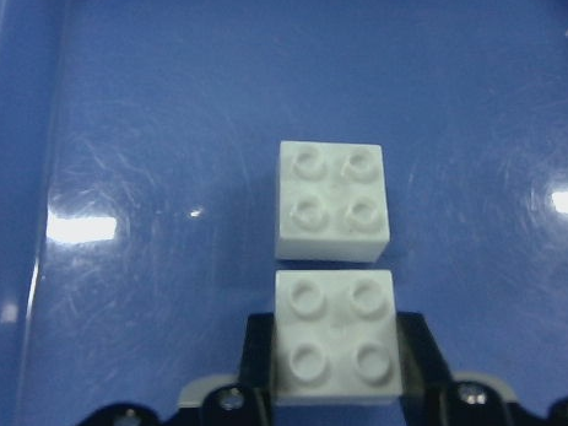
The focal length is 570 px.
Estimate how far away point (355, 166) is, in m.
0.175
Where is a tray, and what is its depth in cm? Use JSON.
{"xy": [158, 27], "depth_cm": 21.9}
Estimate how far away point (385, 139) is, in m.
0.205
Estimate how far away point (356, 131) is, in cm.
20.5
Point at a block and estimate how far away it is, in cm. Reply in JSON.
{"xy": [333, 216], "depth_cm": 16.6}
